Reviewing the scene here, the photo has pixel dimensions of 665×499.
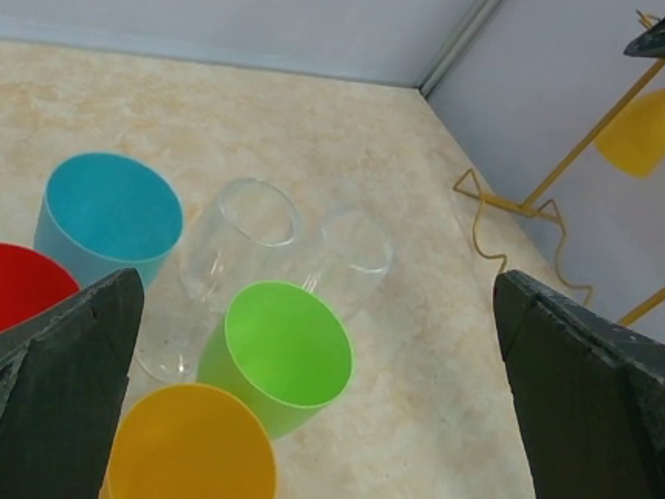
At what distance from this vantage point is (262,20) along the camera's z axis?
0.82m

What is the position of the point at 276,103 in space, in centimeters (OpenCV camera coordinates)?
(-7.6, -19.9, 80.8)

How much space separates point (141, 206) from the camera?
1.292 ft

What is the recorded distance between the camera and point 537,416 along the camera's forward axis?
124 mm

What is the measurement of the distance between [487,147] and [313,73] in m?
0.33

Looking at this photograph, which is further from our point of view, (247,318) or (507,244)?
(507,244)

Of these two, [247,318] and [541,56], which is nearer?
[247,318]

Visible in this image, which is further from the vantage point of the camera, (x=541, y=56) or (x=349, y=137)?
(x=541, y=56)

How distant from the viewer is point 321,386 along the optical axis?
37.7 cm

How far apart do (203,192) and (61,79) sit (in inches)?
7.82

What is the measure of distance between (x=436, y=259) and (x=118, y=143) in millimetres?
400

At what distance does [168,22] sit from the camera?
749 mm

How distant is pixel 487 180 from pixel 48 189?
82.3cm

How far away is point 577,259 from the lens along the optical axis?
0.93 meters

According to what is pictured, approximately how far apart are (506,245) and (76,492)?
812mm

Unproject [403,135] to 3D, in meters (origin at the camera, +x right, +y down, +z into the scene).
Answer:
(0.109, -0.175, 0.922)

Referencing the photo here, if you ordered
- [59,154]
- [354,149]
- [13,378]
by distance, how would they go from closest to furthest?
[13,378]
[59,154]
[354,149]

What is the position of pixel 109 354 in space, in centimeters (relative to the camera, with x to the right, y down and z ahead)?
(-4.7, 2.2, 12.8)

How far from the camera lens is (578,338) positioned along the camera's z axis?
0.10 metres

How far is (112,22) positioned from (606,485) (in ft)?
2.48

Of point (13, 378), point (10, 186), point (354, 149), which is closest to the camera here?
point (13, 378)

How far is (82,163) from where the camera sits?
36.5 centimetres

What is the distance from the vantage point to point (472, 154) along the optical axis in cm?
105.9
